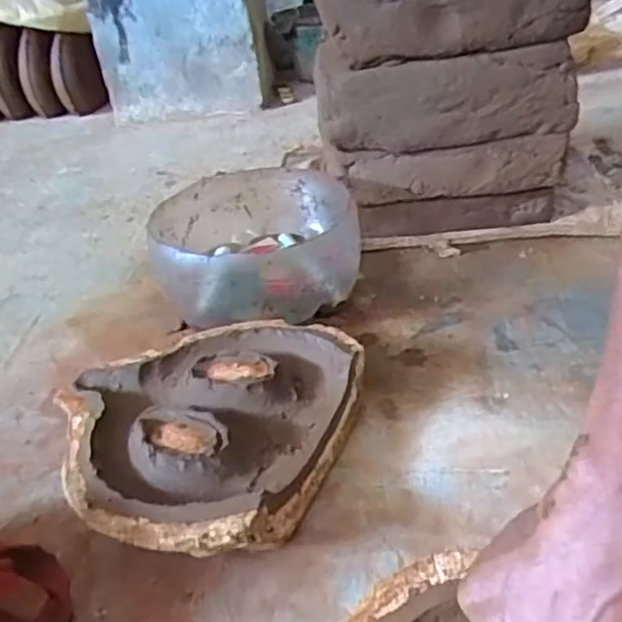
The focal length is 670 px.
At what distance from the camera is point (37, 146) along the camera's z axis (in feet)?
4.944

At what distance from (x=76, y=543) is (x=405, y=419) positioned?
0.305 meters

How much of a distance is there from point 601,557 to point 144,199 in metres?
0.998

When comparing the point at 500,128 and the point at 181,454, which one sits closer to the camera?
the point at 181,454

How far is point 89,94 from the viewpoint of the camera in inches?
65.18

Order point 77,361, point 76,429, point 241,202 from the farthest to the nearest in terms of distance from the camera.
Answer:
point 241,202 → point 77,361 → point 76,429

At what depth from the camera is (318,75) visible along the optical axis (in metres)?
0.785

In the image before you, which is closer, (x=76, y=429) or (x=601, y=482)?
(x=601, y=482)

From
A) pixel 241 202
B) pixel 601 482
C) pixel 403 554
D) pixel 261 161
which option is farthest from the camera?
pixel 261 161

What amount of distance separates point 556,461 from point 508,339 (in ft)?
0.569

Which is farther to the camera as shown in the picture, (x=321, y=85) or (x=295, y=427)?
(x=321, y=85)

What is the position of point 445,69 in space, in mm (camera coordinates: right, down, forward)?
(152, -272, 751)

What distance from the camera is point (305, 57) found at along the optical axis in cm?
162.0

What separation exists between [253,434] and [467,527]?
0.190 meters

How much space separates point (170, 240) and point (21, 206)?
1.612 ft

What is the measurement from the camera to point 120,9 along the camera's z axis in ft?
4.772

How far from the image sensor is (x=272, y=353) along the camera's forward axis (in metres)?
0.656

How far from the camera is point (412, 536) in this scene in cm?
51.9

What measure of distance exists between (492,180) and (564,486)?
0.612 m

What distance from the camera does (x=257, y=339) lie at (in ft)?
2.182

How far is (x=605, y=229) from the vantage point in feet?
2.799

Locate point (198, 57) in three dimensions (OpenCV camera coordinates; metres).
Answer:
(-0.254, -0.570, 1.500)

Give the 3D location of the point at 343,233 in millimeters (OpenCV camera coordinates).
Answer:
(34, -81, 701)
